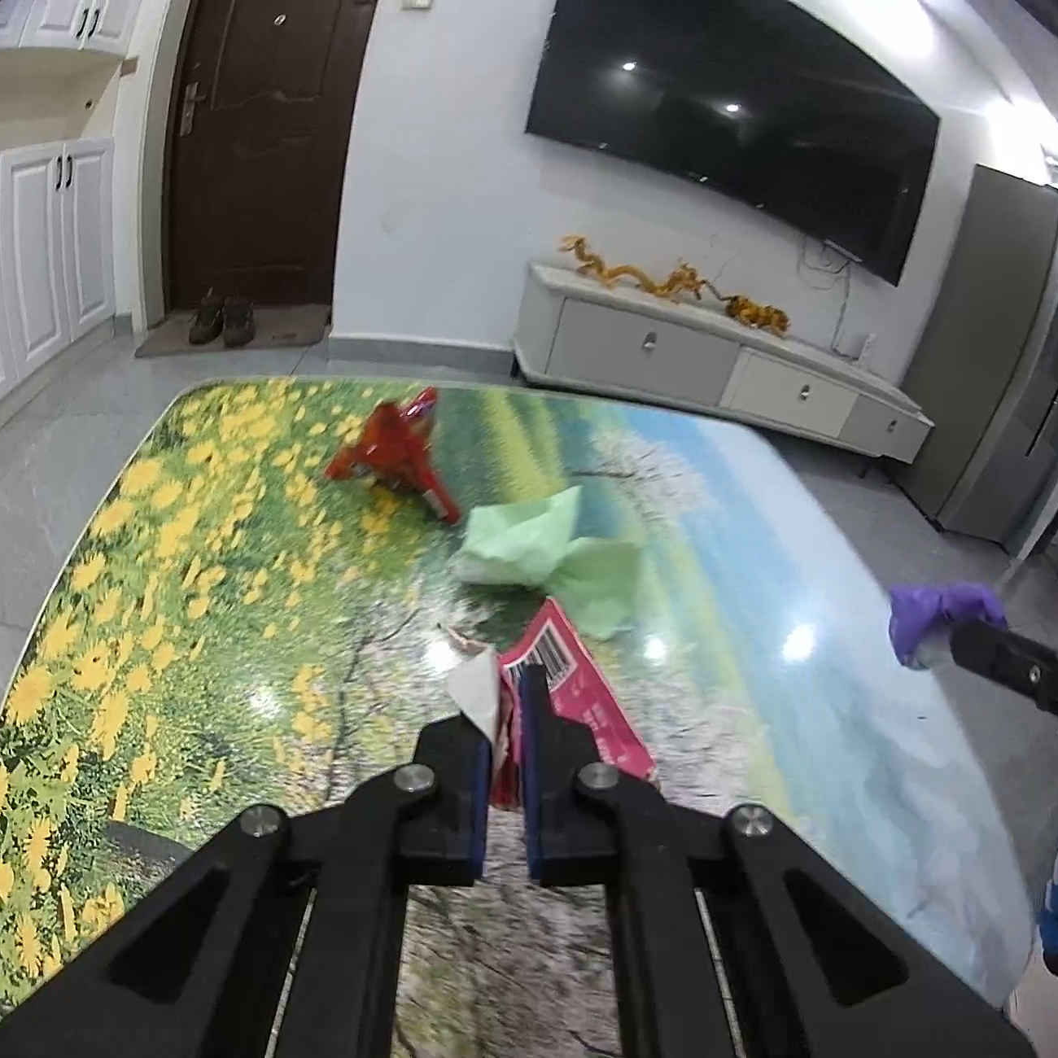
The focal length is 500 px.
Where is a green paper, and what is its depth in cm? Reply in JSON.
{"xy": [524, 545], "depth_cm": 23.4}
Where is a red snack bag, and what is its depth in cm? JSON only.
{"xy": [393, 449], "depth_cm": 25.3}
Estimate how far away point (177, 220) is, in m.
1.496
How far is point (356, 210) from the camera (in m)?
1.209
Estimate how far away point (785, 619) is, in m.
0.285
